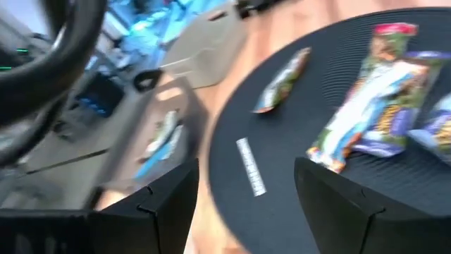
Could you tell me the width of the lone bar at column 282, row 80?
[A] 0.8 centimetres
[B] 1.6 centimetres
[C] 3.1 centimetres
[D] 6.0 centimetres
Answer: C
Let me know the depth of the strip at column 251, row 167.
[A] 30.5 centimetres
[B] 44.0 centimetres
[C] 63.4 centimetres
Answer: A
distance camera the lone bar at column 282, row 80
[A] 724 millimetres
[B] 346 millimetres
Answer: B
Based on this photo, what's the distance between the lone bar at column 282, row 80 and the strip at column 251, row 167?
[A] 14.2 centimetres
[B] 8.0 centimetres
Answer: A
